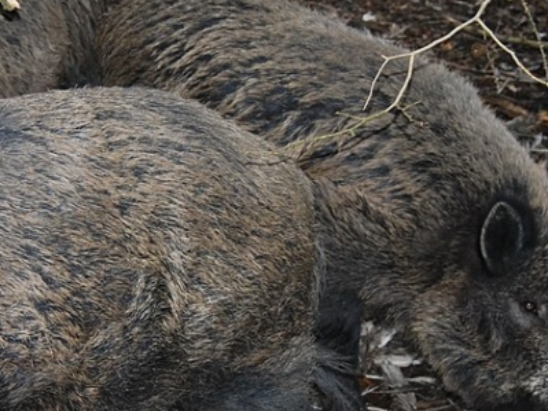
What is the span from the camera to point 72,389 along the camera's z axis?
407 centimetres

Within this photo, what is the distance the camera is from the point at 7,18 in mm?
5817

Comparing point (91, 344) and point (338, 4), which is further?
point (338, 4)

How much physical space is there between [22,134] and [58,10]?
82.5 inches

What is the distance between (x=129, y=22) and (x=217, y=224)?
6.84 feet

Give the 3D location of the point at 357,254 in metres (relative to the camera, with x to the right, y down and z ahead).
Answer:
(0.31, 0.19, 5.41)

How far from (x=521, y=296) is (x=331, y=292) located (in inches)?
29.3

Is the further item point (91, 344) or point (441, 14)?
point (441, 14)

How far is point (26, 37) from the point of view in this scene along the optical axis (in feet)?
19.2

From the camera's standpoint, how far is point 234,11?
6008 millimetres

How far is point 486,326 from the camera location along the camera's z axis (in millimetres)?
5647

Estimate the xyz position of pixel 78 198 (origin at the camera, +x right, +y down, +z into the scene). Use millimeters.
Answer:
(-556, -20, 4033)

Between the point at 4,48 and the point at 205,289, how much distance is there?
6.45 feet

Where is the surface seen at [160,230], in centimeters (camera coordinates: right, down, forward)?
(-33, 7, 415)

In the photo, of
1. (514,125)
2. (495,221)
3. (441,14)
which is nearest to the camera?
(495,221)

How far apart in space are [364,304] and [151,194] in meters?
1.68

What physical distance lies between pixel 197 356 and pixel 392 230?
1328 mm

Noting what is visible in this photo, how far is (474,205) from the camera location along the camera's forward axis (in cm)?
544

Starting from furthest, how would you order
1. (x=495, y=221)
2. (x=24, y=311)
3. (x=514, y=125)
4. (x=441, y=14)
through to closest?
(x=441, y=14), (x=514, y=125), (x=495, y=221), (x=24, y=311)

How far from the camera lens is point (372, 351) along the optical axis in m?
6.21

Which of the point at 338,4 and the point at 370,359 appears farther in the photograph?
the point at 338,4

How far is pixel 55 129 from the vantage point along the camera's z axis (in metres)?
4.16

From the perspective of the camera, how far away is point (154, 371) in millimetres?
4258
